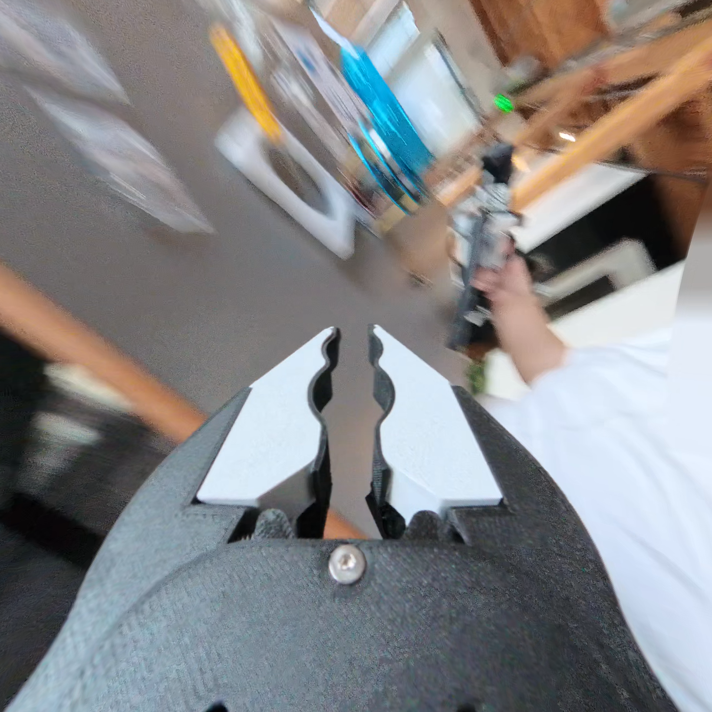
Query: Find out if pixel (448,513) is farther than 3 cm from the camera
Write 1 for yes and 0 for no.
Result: 1
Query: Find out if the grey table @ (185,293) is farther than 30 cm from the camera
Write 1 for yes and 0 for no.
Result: 0
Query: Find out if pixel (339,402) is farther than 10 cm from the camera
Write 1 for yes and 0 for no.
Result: 1
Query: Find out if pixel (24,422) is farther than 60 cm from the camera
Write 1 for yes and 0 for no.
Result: 0
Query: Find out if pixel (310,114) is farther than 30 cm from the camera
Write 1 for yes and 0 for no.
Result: 1
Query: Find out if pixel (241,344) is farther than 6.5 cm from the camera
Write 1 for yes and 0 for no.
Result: 1
